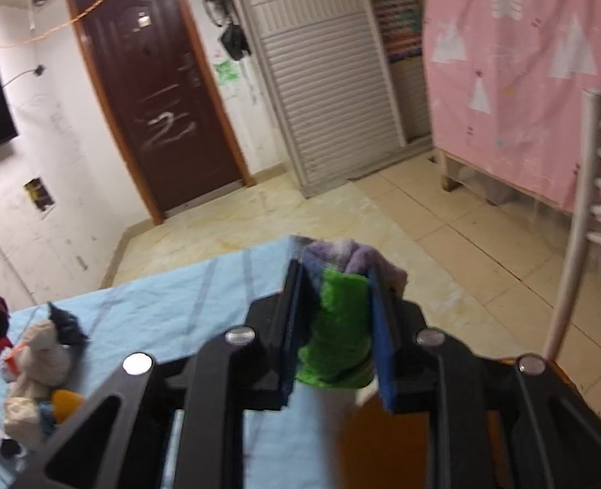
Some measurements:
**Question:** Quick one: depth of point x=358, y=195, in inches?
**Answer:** 79 inches

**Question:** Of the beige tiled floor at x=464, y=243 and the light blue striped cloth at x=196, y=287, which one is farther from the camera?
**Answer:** The beige tiled floor

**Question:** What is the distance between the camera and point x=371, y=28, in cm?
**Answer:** 171 centimeters

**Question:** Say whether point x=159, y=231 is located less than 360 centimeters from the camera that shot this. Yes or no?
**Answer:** Yes

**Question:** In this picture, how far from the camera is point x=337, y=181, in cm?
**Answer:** 217 centimeters

